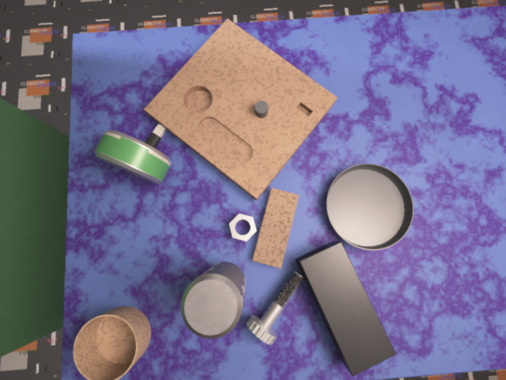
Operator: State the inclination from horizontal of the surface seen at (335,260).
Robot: 0 deg
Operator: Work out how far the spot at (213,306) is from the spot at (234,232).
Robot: 13.4cm
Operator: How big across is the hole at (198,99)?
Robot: 4.0cm
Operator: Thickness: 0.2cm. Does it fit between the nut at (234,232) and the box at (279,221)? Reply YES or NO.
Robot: YES
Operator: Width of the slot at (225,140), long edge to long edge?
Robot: 3.0cm
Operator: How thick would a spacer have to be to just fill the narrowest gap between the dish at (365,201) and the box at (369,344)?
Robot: 0.8cm
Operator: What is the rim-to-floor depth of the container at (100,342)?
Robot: 4.3cm
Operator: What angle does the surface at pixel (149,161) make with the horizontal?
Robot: 48 deg
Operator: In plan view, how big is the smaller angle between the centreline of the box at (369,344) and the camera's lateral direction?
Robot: 66 deg
